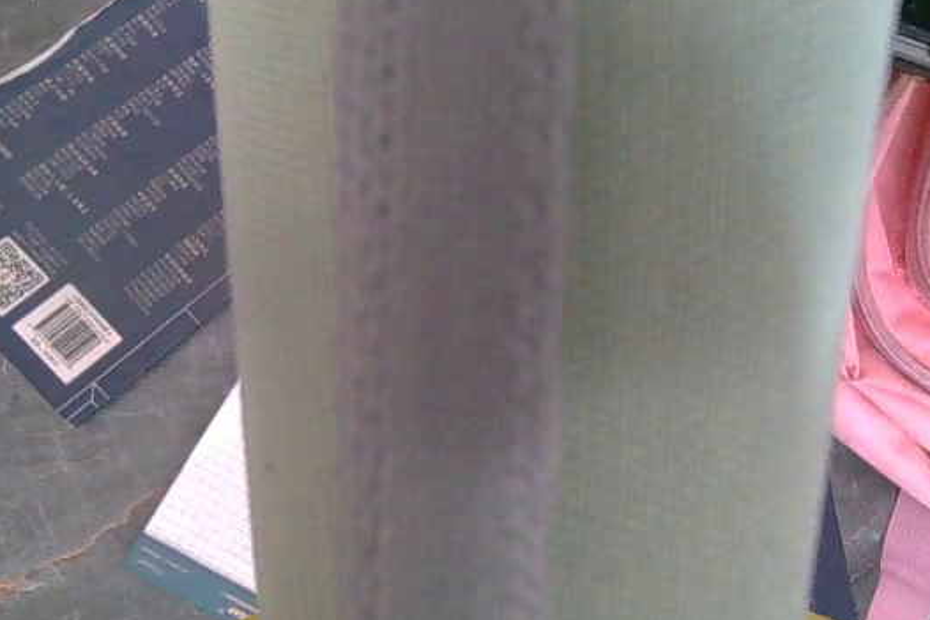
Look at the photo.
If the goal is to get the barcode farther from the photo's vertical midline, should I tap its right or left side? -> Right.
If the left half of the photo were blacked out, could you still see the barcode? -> No.
